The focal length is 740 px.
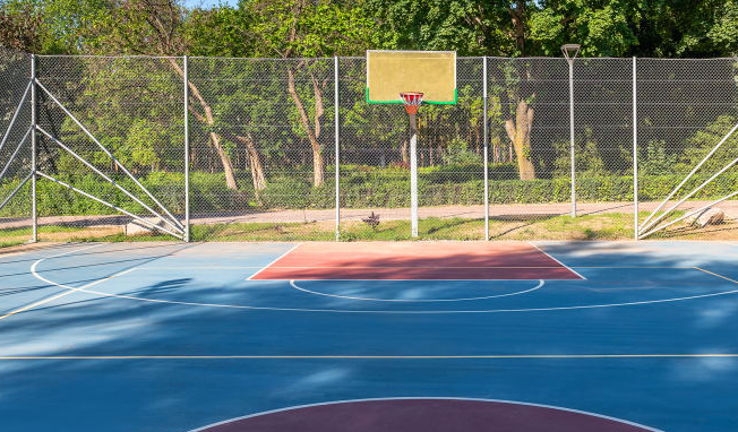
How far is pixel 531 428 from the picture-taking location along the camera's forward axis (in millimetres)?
4774

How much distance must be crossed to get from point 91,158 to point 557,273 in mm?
10294

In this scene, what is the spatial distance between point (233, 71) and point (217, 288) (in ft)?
23.6

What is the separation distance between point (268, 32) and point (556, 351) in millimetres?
22376

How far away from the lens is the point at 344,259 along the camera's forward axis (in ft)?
43.0

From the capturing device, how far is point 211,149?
15.8 meters

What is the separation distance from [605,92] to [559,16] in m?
7.40

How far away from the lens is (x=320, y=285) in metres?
10.5

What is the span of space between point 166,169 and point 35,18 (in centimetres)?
1207

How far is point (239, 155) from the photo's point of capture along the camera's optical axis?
16.1 metres

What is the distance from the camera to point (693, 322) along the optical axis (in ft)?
25.7

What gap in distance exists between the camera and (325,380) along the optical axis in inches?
233

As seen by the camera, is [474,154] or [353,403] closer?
[353,403]

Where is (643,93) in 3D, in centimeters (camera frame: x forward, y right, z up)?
(1592, 596, 267)

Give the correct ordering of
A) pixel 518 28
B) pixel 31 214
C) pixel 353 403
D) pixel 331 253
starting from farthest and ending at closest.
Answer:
pixel 518 28 → pixel 31 214 → pixel 331 253 → pixel 353 403

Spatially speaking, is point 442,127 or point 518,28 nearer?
point 442,127

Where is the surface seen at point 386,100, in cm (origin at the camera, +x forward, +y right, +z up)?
(1573, 38, 247)

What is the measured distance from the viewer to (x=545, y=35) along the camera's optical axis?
885 inches

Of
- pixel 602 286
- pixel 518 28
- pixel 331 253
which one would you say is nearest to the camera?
pixel 602 286

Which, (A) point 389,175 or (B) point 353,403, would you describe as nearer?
(B) point 353,403

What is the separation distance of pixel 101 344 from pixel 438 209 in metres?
10.5

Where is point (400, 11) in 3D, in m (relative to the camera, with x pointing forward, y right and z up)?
(24.09, 1.02, 6.67)

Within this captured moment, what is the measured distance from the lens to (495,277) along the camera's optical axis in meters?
11.0
